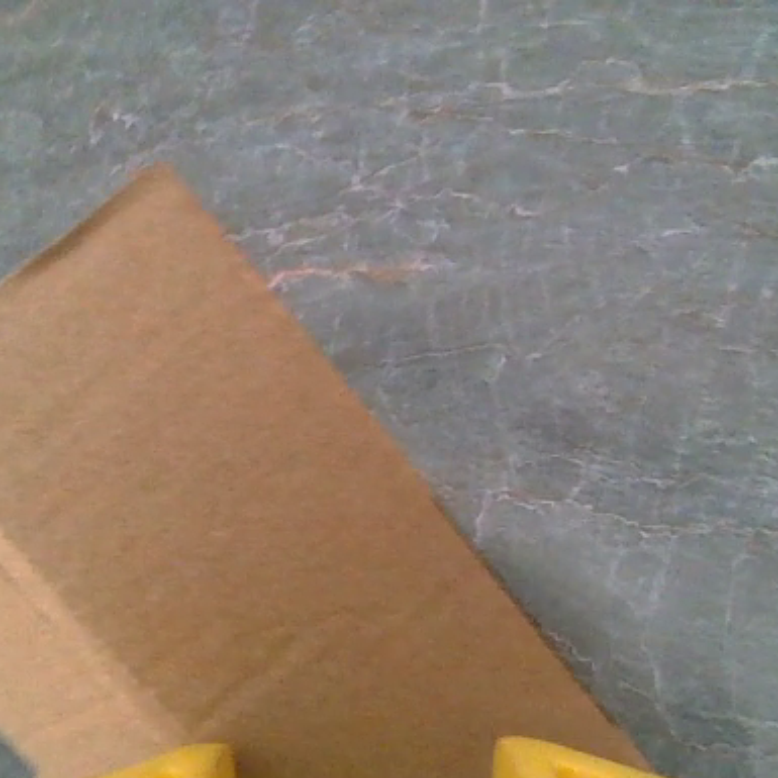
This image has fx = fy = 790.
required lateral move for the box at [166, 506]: Left.
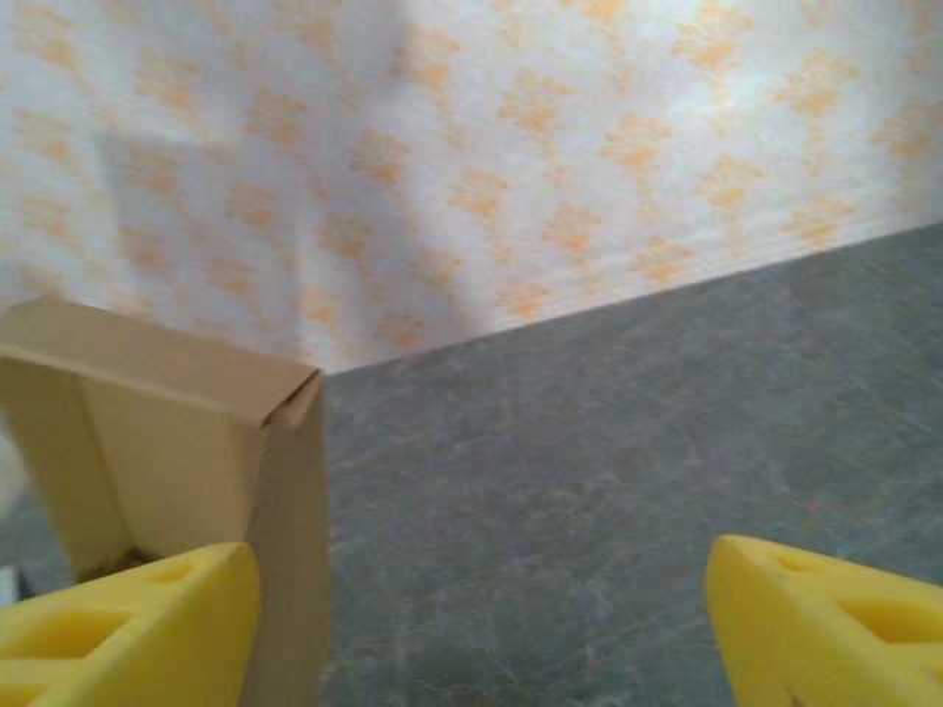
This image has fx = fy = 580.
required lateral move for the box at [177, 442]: Left.
